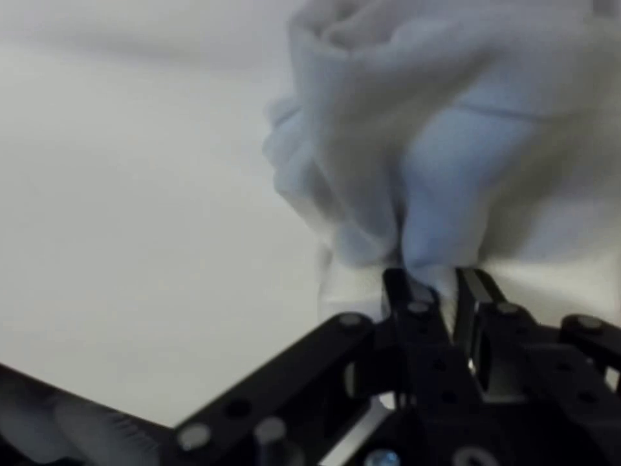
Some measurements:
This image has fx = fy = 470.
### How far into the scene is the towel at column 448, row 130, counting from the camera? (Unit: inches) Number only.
5.8

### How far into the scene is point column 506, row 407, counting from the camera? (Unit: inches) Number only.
3.7

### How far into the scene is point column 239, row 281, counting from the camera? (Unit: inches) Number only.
8.7

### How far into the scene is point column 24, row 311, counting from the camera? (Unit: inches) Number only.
9.9

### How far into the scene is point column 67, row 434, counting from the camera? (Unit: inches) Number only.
37.4

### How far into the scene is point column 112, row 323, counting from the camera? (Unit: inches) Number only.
10.0

